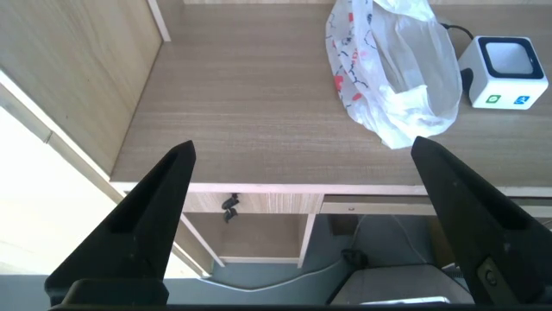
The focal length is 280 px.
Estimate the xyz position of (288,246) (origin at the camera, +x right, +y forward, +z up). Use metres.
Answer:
(0.038, 0.951, -0.283)

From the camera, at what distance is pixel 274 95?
498 mm

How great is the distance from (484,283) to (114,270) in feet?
0.342

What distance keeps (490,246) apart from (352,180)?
32.6 cm

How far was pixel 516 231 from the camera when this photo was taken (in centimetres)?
7.8

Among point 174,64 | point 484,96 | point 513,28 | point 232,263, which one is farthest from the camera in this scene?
point 232,263

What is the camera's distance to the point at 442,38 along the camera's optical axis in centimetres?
50.6

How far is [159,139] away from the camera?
0.444 meters

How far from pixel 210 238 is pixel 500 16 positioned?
90.6 centimetres

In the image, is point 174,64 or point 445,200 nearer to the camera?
point 445,200

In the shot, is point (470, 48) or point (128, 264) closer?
point (128, 264)

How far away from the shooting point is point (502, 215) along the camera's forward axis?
3.30 inches

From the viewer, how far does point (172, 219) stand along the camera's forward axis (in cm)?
10.4

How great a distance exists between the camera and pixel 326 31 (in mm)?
569

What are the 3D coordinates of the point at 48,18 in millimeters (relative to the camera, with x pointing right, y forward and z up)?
(-240, 296, 151)

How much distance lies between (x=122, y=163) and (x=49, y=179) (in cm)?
8.8

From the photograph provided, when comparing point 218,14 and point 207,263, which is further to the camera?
point 207,263

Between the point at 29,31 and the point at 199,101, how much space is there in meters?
0.241

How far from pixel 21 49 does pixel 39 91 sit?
3.9cm

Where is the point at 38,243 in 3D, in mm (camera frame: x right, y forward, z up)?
(-519, 615, -176)

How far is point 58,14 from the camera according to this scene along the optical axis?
1.015 feet

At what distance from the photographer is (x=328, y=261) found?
1035mm

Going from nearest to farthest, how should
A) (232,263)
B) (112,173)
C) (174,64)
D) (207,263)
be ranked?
(112,173) < (174,64) < (207,263) < (232,263)
